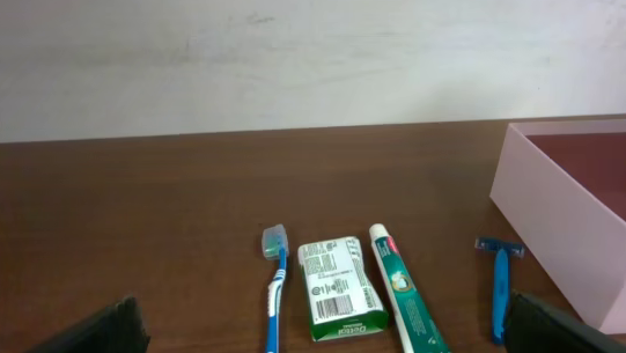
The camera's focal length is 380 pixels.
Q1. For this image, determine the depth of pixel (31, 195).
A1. Maybe 483 mm.

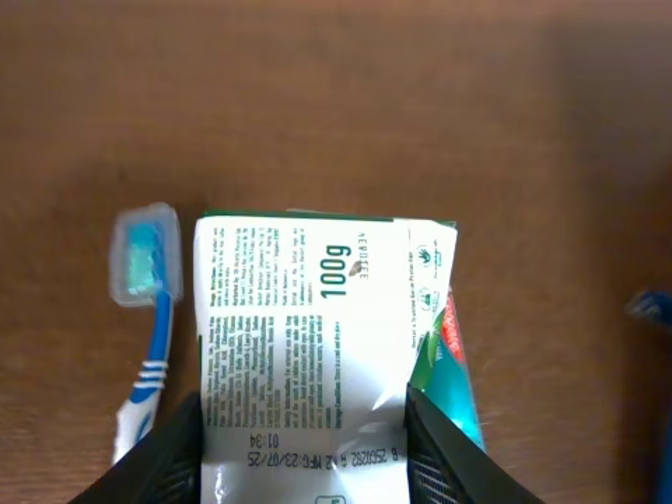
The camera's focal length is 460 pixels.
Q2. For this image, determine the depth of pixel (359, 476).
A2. Maybe 89 mm.

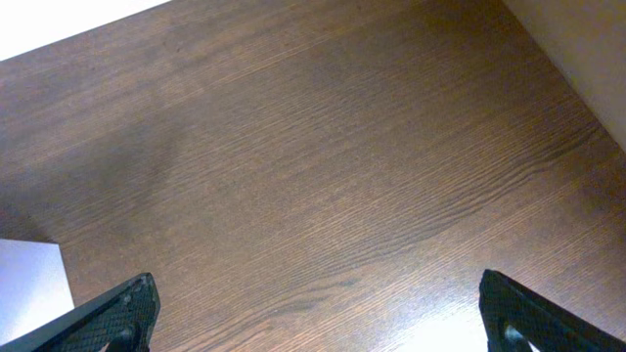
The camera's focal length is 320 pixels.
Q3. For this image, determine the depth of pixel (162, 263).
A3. Maybe 328 mm.

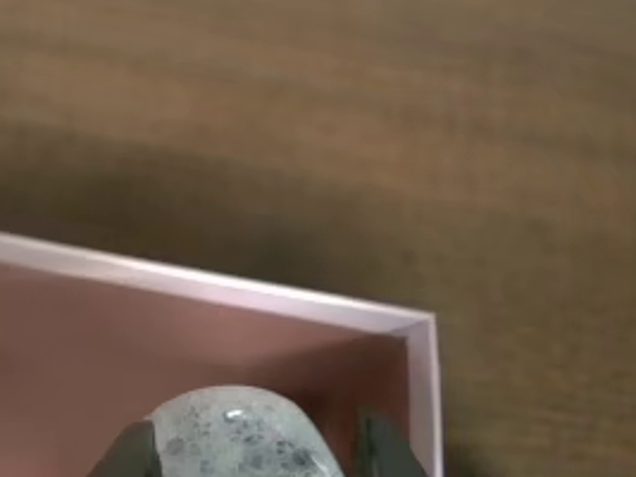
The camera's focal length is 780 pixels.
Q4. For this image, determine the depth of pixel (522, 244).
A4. Maybe 327 mm.

